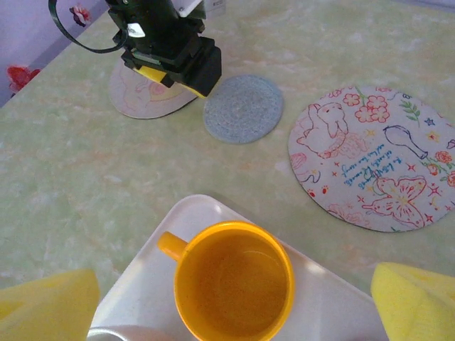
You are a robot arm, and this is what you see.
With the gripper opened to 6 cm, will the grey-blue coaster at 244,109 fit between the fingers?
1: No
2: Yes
1: No

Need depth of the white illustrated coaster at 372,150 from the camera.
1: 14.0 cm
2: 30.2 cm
2: 30.2 cm

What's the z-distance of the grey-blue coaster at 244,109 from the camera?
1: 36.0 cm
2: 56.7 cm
1: 36.0 cm

